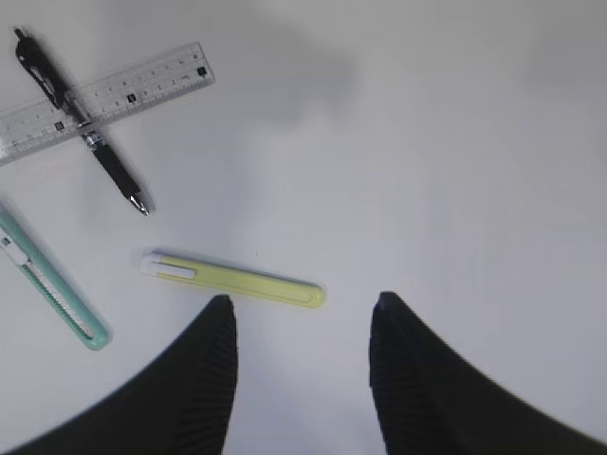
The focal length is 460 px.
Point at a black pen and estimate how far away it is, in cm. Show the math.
Position in the image: (36, 63)
Endpoints: (19, 40), (147, 214)
Span in the image = sqrt((147 - 19)^2 + (214 - 40)^2) = 216 px
Real span: about 13.9 cm
Depth = focal length * real span / span in the image = 460 * 13.9 / 216 = 29.6 cm
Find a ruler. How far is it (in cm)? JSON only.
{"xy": [34, 127], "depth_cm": 30.7}
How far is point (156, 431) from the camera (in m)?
0.064
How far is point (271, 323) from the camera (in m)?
0.335
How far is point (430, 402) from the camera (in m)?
0.073
